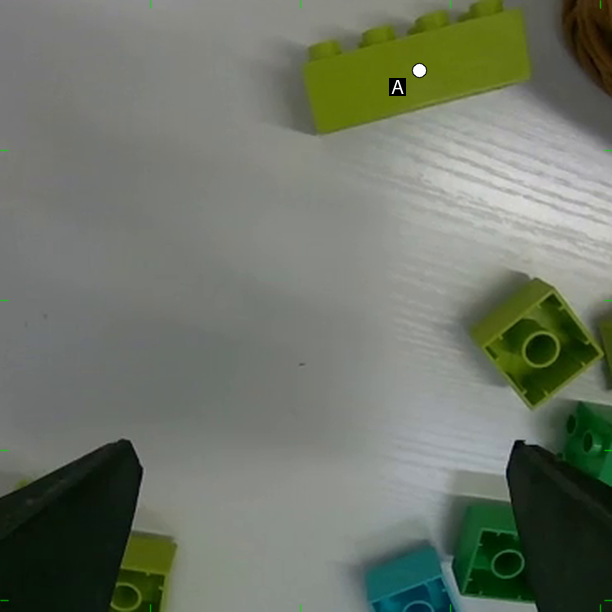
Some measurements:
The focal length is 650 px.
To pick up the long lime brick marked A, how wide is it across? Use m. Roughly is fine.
About 0.02 m

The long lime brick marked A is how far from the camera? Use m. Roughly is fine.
About 0.18 m

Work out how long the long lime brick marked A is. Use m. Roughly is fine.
About 0.06 m

